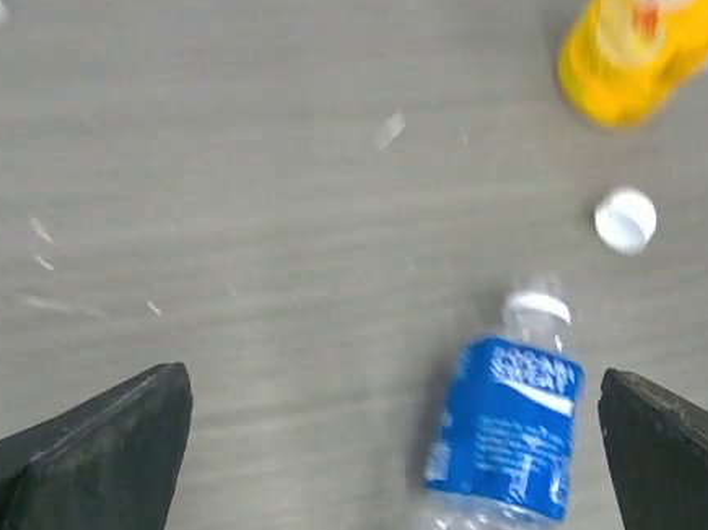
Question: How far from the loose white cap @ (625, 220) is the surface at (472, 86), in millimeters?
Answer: Roughly 118 millimeters

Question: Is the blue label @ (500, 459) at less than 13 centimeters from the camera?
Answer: No

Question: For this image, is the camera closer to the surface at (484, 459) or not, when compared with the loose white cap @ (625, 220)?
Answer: Yes

